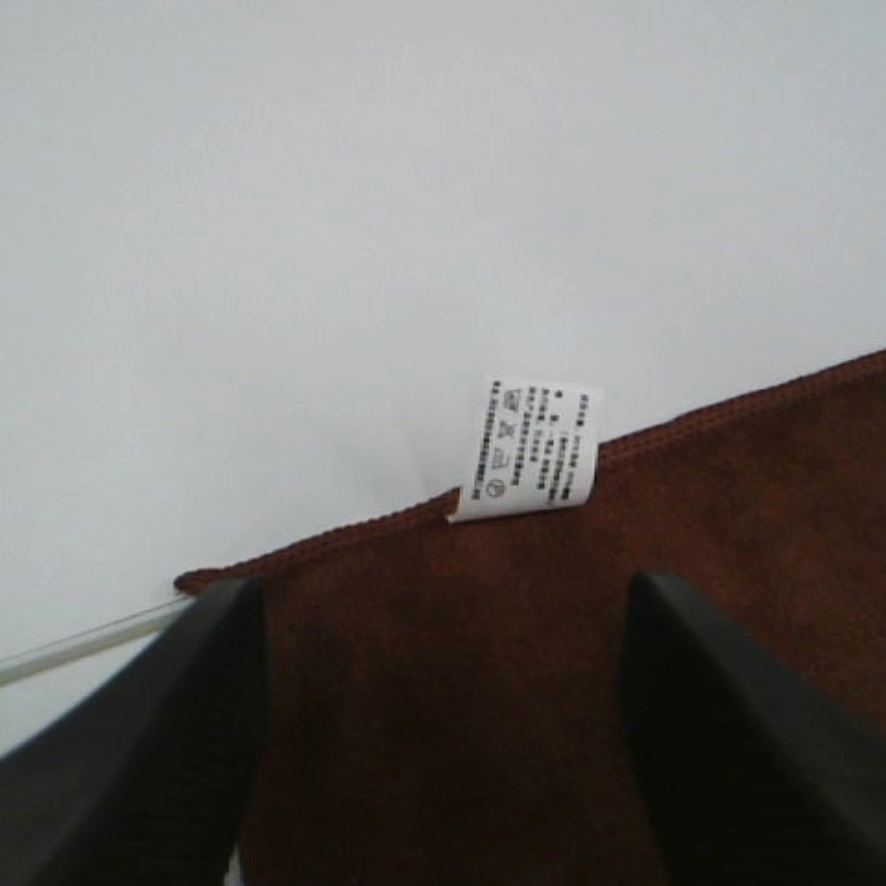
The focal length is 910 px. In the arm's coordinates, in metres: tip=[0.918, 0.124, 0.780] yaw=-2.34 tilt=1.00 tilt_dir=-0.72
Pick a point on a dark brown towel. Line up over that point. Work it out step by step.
Dark brown towel: pixel (848, 506)
Spot straight below the gripper: (453, 771)
Offset right in the image ~ 0.089 m
Offset up in the image ~ 0.057 m
Image right, in the arm's axes = (cos(yaw), sin(yaw)) = (cos(-2.34), sin(-2.34)) = (-0.696, -0.718)
Image up, in the arm's axes = (-sin(yaw), cos(yaw)) = (0.718, -0.696)
Move = offset right * image right + offset up * image up = 0.089 * (-0.696, -0.718) + 0.057 * (0.718, -0.696) = (-0.021, -0.104) m
Goal = tip + move = (0.918, 0.124) + (-0.021, -0.104) = (0.897, 0.020) m
Distance to move = sqrt((-0.021)**2 + (-0.104)**2) = 0.106 m
Lined up before moving (within 0.02 m)? 0.106 >= 0.02, so no
